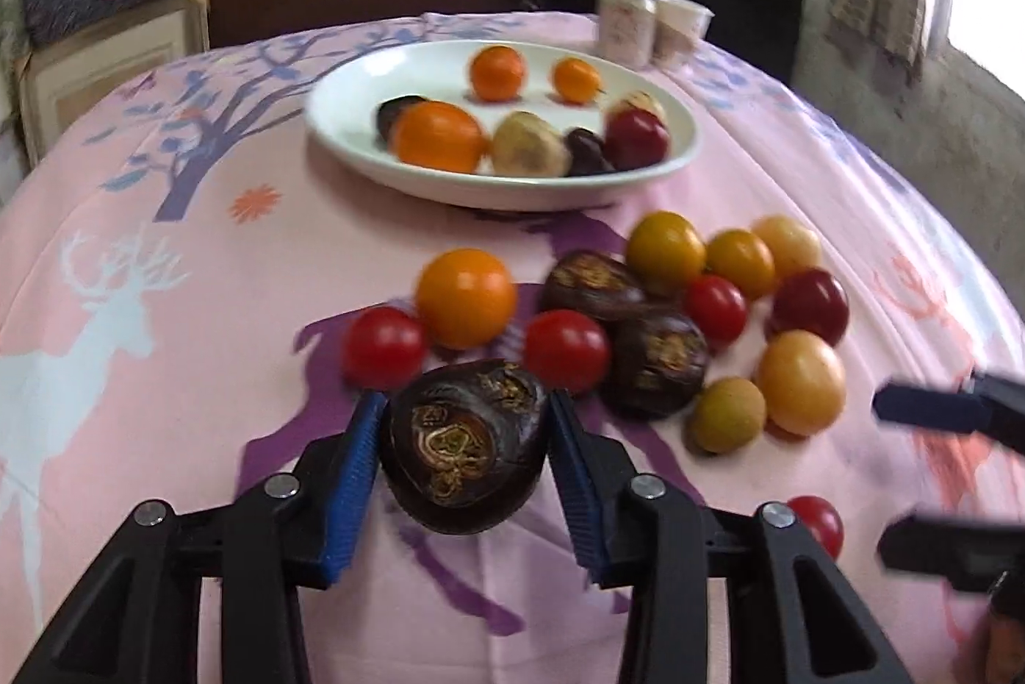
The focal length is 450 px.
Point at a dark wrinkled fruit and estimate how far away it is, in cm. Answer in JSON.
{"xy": [466, 444], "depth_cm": 10.2}
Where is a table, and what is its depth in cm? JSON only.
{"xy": [139, 429], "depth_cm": 13.6}
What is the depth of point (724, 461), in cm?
13.6
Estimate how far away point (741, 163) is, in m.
0.288
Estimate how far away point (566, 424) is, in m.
0.103
